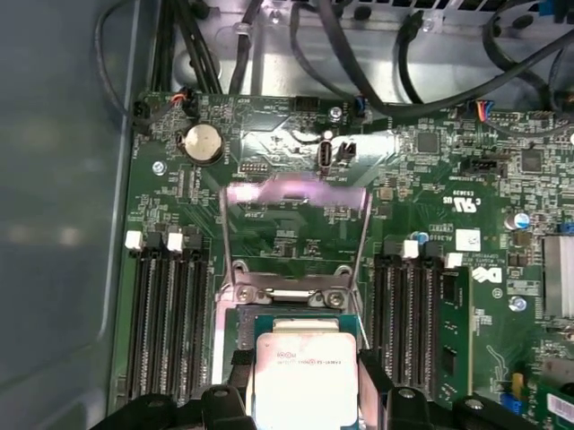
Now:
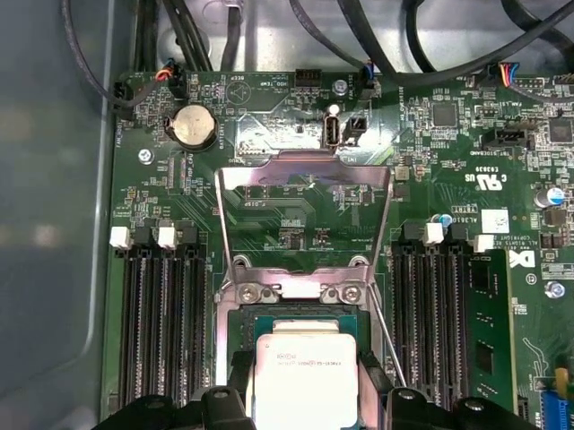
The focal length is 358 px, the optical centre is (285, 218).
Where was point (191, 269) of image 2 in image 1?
[195, 270]
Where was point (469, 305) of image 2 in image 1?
[439, 314]
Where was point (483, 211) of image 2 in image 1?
[458, 231]
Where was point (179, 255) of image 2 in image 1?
[185, 258]
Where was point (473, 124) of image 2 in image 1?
[453, 152]
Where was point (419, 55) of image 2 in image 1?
[408, 86]
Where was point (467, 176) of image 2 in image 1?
[445, 198]
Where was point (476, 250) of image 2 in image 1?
[447, 266]
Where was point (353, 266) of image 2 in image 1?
[339, 275]
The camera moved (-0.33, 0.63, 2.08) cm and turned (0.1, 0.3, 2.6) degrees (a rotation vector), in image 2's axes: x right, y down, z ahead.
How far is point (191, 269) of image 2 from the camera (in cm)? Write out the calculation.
Match in image 1: (195, 270)
Lens distortion: small
With the camera's turn undone = (195, 270) rotated by (-0.1, -0.3, -2.6) degrees = (195, 275)
Parallax in y = 275 - 269 = 6 px, too small to triangulate
Depth by eye ~ 16.3 cm
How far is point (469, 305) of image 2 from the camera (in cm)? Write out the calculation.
Match in image 1: (439, 314)
Lens distortion: small
With the camera's turn undone = (439, 314) rotated by (-0.1, -0.3, -2.6) degrees = (441, 307)
Parallax in x = 441 - 469 = -28 px
Pixels from centre = 441 - 285 = 156 px
Depth = (focal length * move right - pixels from centre * move ahead) / parallax = (358 * (-0.33) - 156 * 2.08) / (-28) = (-118.14 - 324.48) / (-28) = -442.62 / (-28) = 15.8 cm
